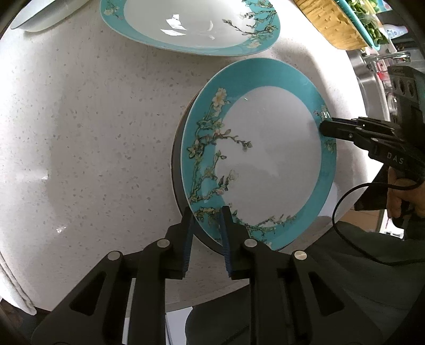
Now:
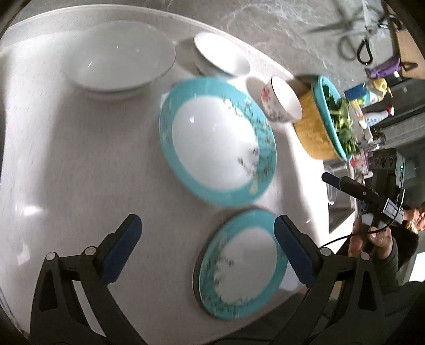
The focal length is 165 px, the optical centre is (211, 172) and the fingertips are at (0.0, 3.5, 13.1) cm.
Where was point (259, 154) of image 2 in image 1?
[254, 17]
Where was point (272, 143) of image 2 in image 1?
[268, 5]
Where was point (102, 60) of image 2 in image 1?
out of view
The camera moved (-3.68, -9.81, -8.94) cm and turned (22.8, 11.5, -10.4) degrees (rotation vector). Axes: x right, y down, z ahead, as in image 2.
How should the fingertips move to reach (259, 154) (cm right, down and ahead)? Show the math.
Match in image 1: (254, 17)
Lens distortion: too large to triangulate
Estimated depth: about 30.5 cm
Right of the camera: about 9.2 cm
Down from the camera: about -3.4 cm
Offset = (right, down, depth) - fingertips = (9.2, -3.4, 30.5) - (0.0, 3.5, 13.1) = (9.2, -6.9, 17.4) cm
Would closing now pinch that exact spot? no
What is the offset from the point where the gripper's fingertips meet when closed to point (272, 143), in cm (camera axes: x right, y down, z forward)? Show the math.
Match in image 1: (268, 5)
Lens distortion: too large to triangulate
Estimated depth: about 31.4 cm
Right of the camera: about 12.3 cm
Down from the camera: about -5.8 cm
Offset = (right, down, depth) - fingertips = (12.3, -5.8, 31.4) - (0.0, 3.5, 13.1) = (12.3, -9.3, 18.3) cm
Would closing now pinch that exact spot? no
